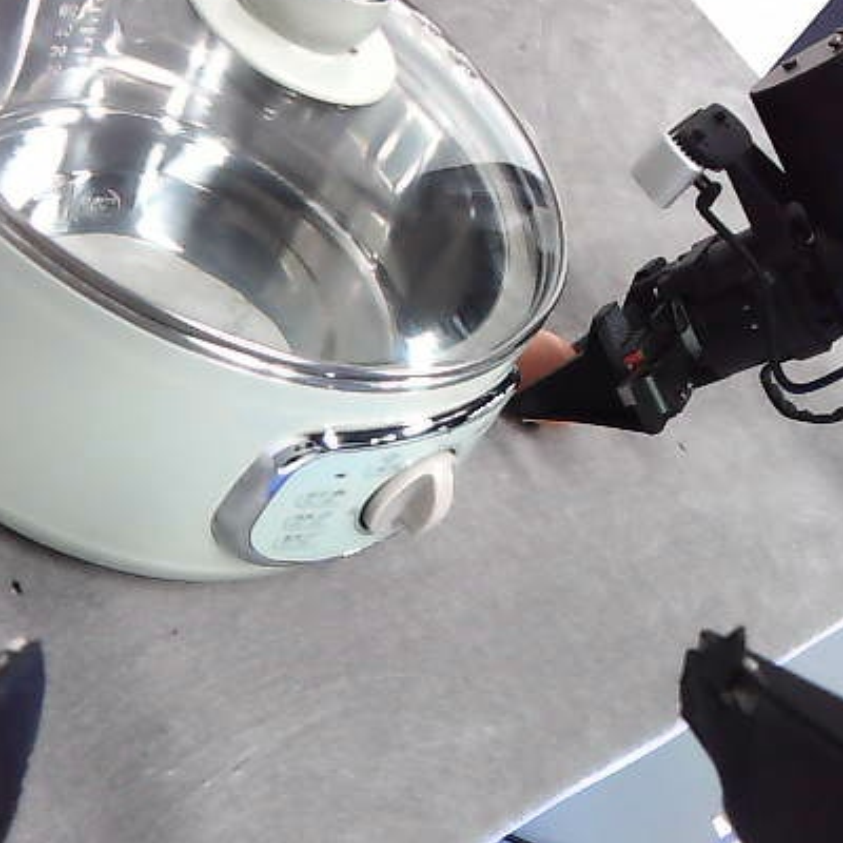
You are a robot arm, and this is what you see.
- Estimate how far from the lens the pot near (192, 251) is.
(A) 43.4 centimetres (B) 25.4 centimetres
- (A)
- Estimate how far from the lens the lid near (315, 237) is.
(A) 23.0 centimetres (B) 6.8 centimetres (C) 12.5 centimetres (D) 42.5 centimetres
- (D)
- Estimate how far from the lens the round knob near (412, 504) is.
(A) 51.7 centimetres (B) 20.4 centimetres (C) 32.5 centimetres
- (C)
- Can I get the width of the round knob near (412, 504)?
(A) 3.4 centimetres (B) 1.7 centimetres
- (A)
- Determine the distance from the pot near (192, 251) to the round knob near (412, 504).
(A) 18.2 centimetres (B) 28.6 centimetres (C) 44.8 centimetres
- (A)
